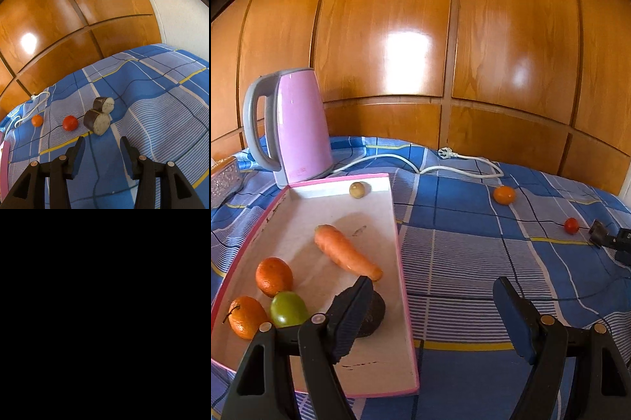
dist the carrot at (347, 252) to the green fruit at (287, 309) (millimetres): 81
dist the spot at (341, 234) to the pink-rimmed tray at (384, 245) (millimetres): 51
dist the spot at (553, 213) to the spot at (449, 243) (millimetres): 231
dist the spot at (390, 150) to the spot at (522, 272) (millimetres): 428
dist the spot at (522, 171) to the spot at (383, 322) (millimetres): 487
